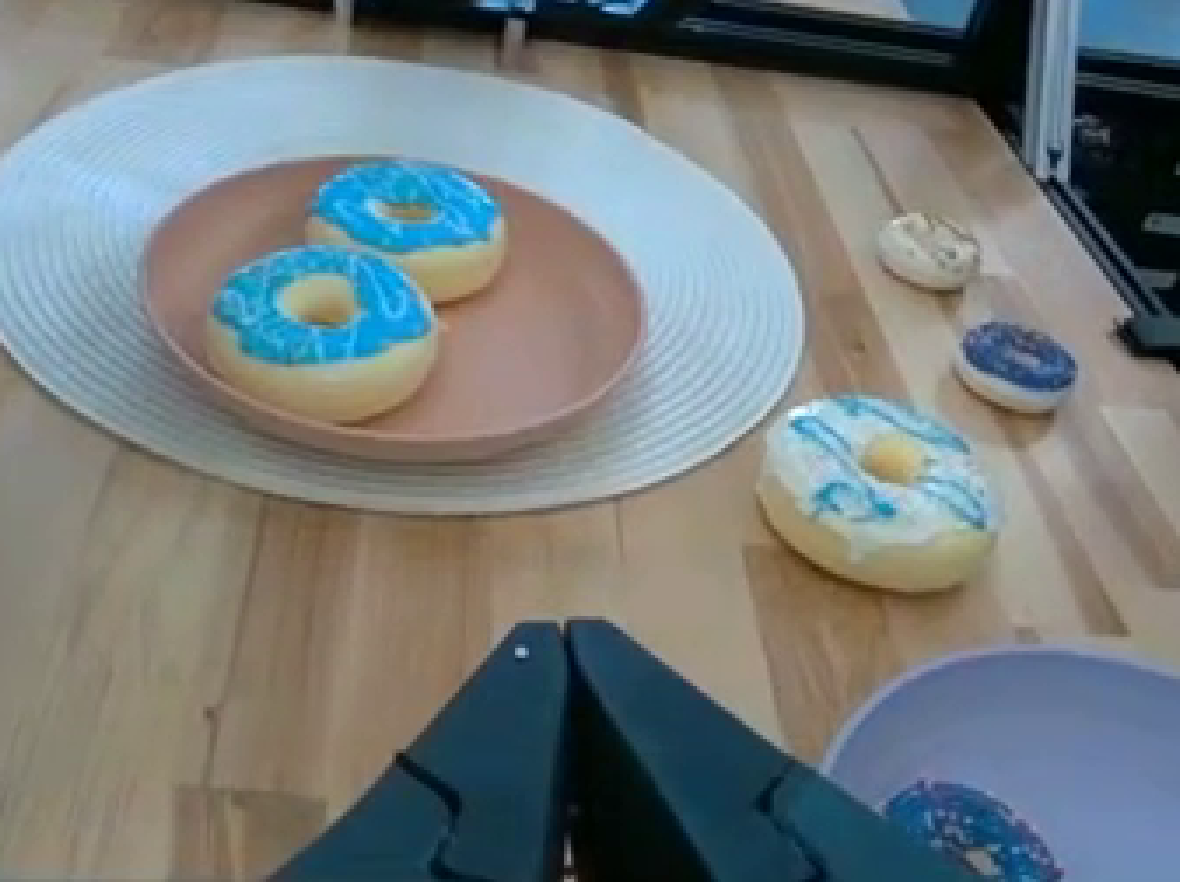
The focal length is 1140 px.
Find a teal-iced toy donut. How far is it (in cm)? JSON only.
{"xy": [407, 211], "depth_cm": 46.9}
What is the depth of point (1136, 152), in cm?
76.5
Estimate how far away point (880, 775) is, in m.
0.306
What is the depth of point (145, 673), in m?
0.322
